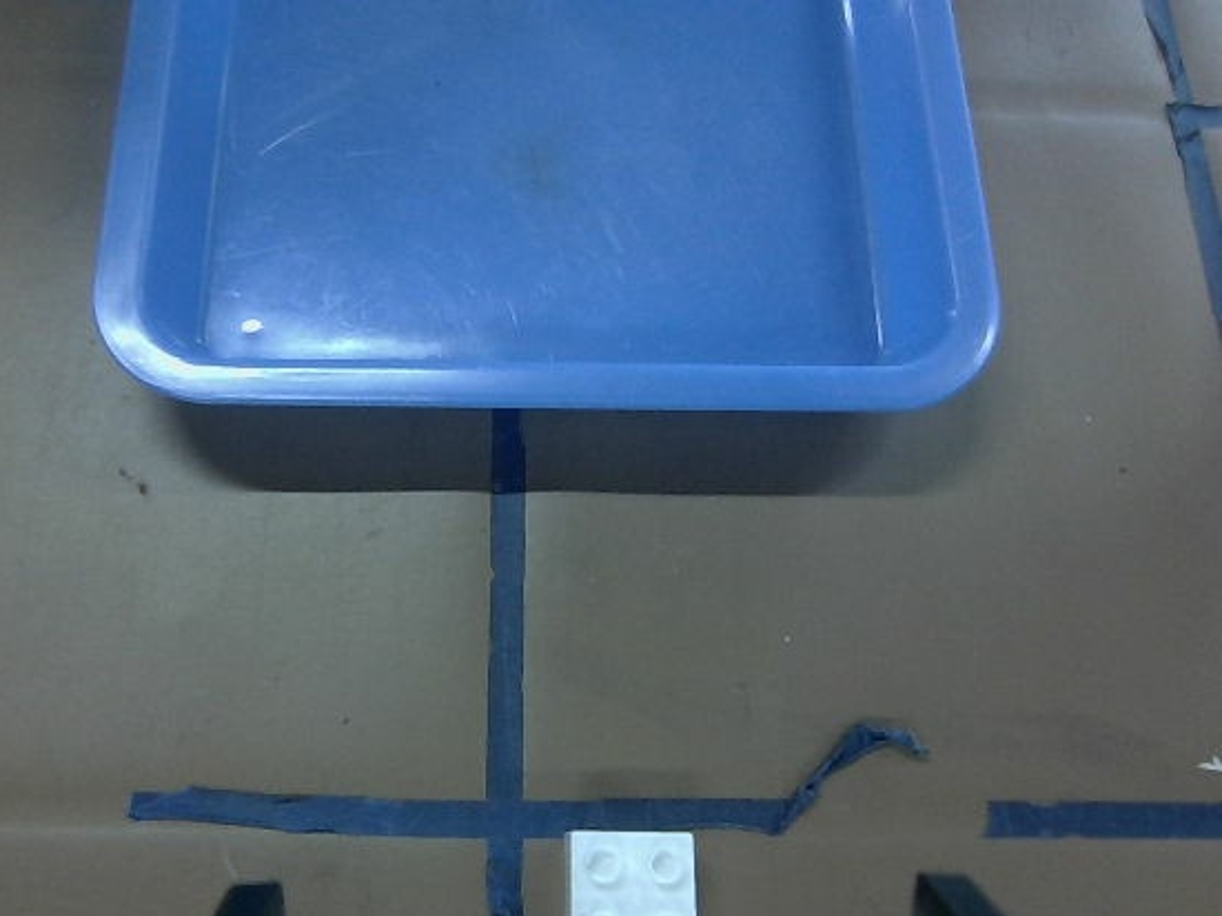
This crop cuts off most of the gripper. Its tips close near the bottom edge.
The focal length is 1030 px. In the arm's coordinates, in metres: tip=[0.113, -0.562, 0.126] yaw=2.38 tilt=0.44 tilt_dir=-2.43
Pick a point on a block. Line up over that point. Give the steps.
Block: at (628, 877)
Where the gripper would land: (545, 906)
Offset right in the image ~ 0.020 m
Offset up in the image ~ 0.007 m
Image right, in the arm's axes = (cos(yaw), sin(yaw)) = (cos(2.38), sin(2.38)) = (-0.724, 0.690)
Image up, in the arm's axes = (-sin(yaw), cos(yaw)) = (-0.690, -0.724)
Move = offset right * image right + offset up * image up = 0.020 * (-0.724, 0.690) + 0.007 * (-0.690, -0.724) = (-0.019, 0.009) m
Target = tip + move = (0.113, -0.562) + (-0.019, 0.009) = (0.094, -0.553) m
Distance to move = sqrt((-0.019)**2 + 0.009**2) = 0.021 m
Lined up to begin with (within 0.02 m)? 0.021 >= 0.02, so no
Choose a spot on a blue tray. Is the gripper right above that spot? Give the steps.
Blue tray: at (662, 205)
Where the gripper would land: (545, 906)
Offset right in the image ~ 0.043 m
Offset up in the image ~ 0.221 m
Image right, in the arm's axes = (cos(yaw), sin(yaw)) = (cos(2.38), sin(2.38)) = (-0.724, 0.690)
Image up, in the arm's axes = (-sin(yaw), cos(yaw)) = (-0.690, -0.724)
Move = offset right * image right + offset up * image up = 0.043 * (-0.724, 0.690) + 0.221 * (-0.690, -0.724) = (-0.184, -0.130) m
Target = tip + move = (0.113, -0.562) + (-0.184, -0.130) = (-0.071, -0.692) m
Distance to move = sqrt((-0.184)**2 + (-0.130)**2) = 0.225 m
Lined up (within 0.02 m)? 0.225 >= 0.02, so no
